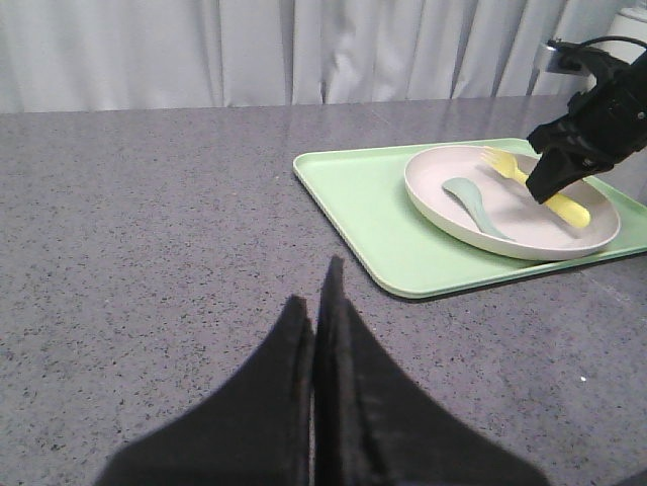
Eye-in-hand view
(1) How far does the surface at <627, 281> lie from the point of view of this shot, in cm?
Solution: 47 cm
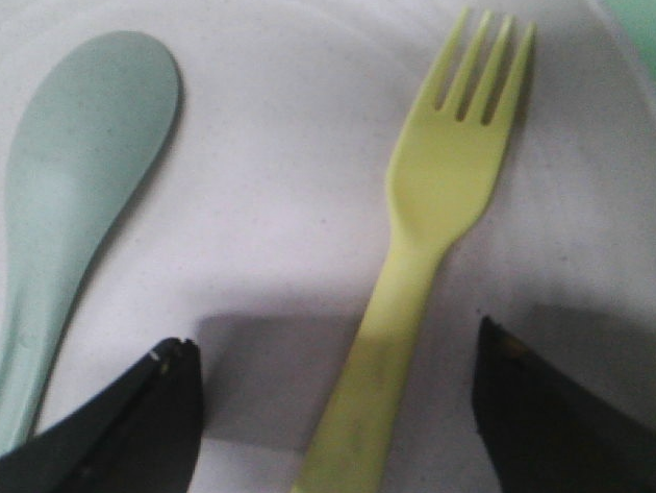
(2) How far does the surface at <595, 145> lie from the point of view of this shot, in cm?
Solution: 12 cm
